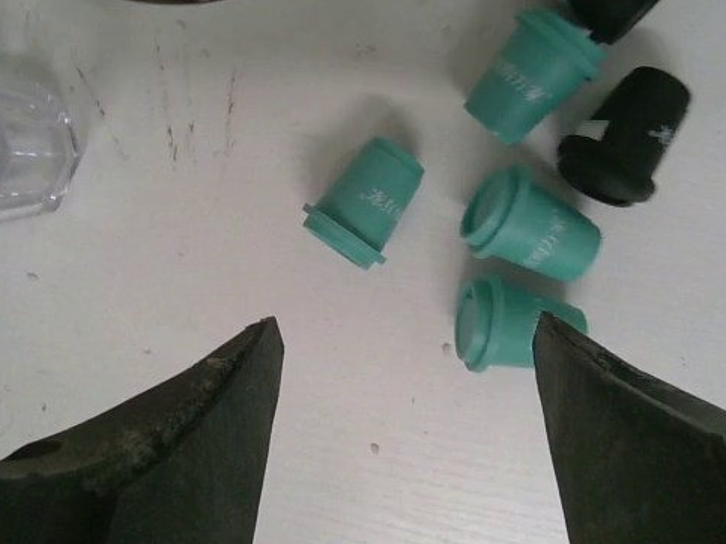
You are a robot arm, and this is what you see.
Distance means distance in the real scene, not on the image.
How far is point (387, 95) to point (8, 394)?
That's roughly 0.211m.

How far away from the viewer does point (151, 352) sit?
Close to 0.251m.

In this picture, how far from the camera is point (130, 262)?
It's roughly 0.245m from the lens.

